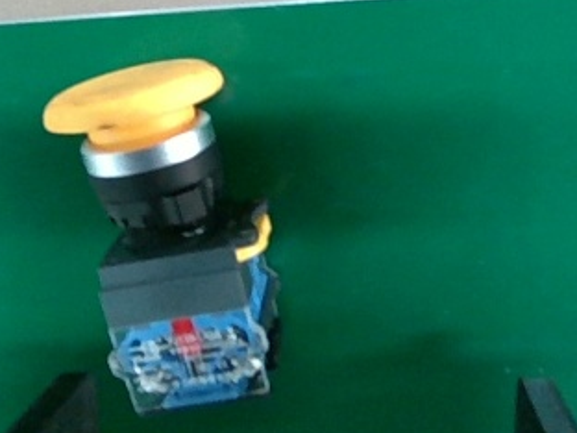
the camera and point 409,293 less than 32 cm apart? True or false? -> true
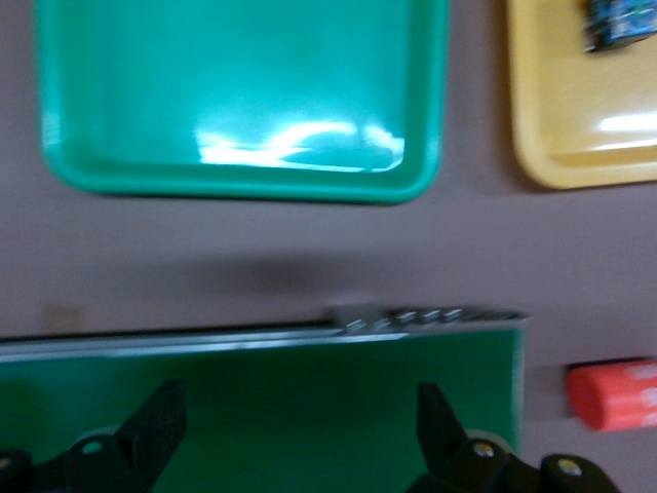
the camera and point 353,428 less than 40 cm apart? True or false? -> true
